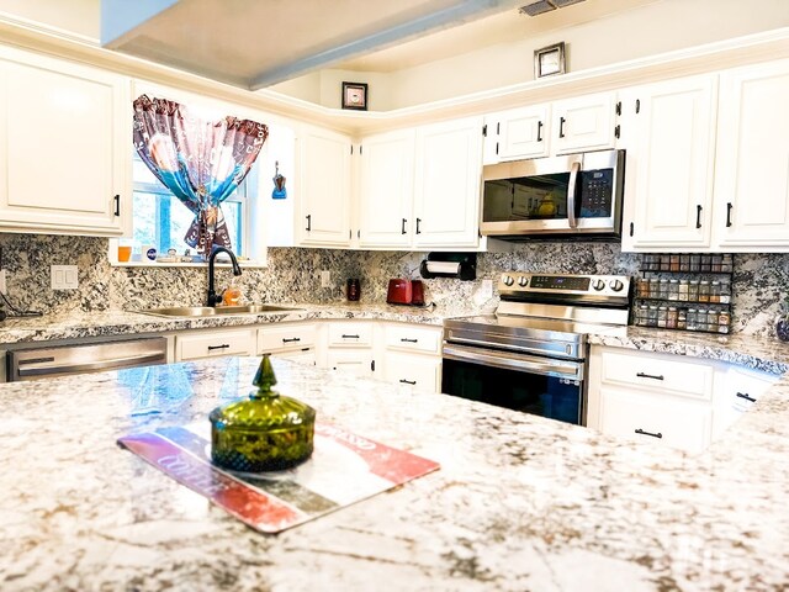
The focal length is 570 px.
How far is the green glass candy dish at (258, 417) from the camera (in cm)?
83.2
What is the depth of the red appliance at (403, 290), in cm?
405.9
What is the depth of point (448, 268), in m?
3.857
